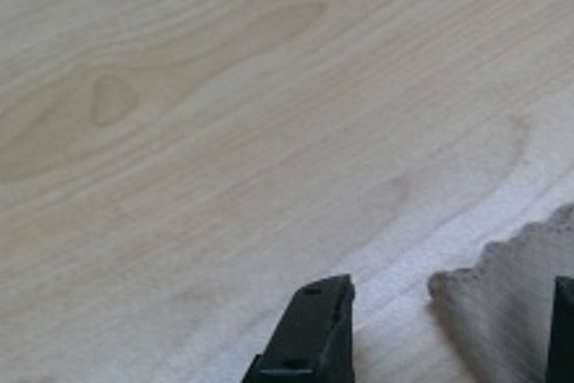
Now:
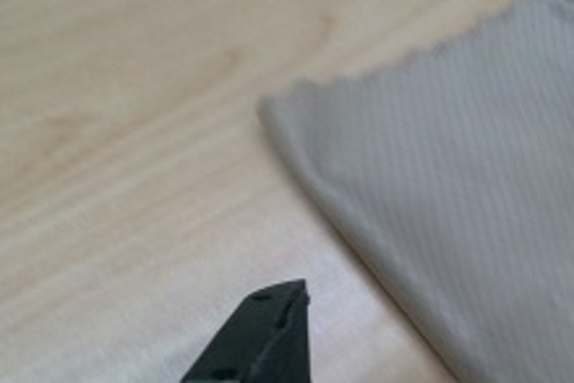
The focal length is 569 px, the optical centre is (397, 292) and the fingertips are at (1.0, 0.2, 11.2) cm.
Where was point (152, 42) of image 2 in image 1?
[300, 171]
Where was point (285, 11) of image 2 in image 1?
[463, 115]
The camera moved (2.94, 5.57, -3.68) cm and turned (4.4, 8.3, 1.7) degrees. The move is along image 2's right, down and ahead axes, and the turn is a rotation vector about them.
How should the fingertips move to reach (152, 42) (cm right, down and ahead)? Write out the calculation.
Match in image 1: (300, 171)
Lens distortion: small
Without the rotation = (300, 171) rotated by (-4.4, -8.3, -1.7) degrees = (211, 217)
Parallax in y = 217 - 42 = 175 px
Pixels from centre = 217 - 292 = -75 px
Depth = (focal length * move down - pixels from centre * move ahead) / parallax = (569 * 5.57 - (-75) * (-3.68)) / 175 = (3169.33 - 276) / 175 = 2893.33 / 175 = 16.5 cm
Right of the camera = (x - centre x) * depth / focal length = (152 - 397) * 16.5 / 569 = -7.1 cm
Down from the camera = (y - centre y) * depth / focal length = (42 - 292) * 16.5 / 569 = -7.2 cm
From the fingertips = (right, down, depth) - fingertips = (-7.1, -7.2, 16.5) - (1.0, 0.2, 11.2) = (-8.1, -7.4, 5.3) cm
Is that point where the fingertips would close? no
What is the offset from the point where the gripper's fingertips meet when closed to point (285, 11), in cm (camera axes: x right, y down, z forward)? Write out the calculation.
Match in image 1: (463, 115)
Lens distortion: small
Without the rotation = (463, 115) rotated by (-4.4, -8.3, -1.7) degrees = (375, 162)
Parallax in y = 162 - 11 = 151 px
Pixels from centre = 162 - 292 = -130 px
Depth = (focal length * move down - pixels from centre * move ahead) / parallax = (569 * 5.57 - (-130) * (-3.68)) / 151 = (3169.33 - 478.4) / 151 = 2690.93 / 151 = 17.8 cm
Right of the camera = (x - centre x) * depth / focal length = (285 - 397) * 17.8 / 569 = -3.5 cm
Down from the camera = (y - centre y) * depth / focal length = (11 - 292) * 17.8 / 569 = -8.8 cm
From the fingertips = (right, down, depth) - fingertips = (-3.5, -8.8, 17.8) - (1.0, 0.2, 11.2) = (-4.5, -9.0, 6.6) cm
Is that point where the fingertips would close? no
